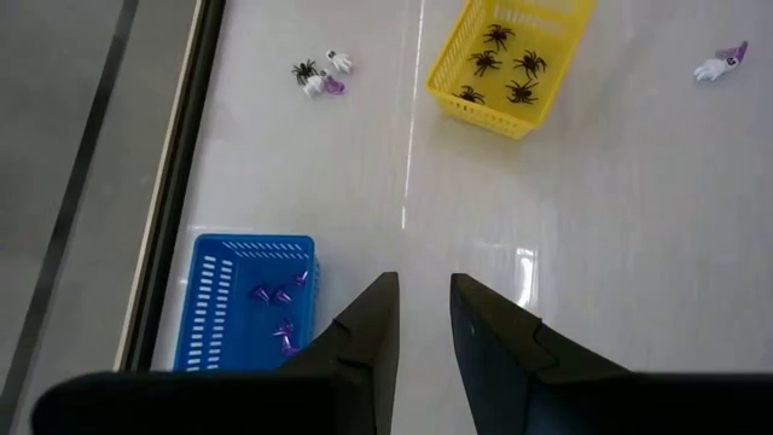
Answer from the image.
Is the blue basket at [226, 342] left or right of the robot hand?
left
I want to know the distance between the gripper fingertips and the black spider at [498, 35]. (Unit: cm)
39.5
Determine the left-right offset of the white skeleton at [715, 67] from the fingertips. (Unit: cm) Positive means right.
+30.3
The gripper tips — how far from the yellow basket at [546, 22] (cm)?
39.9
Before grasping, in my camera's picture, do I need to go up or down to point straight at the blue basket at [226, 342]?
down
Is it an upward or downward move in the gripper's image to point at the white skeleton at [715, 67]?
up
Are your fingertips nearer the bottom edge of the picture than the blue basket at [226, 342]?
no
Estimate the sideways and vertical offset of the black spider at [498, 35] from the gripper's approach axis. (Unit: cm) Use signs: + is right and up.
+10.5, +10.0
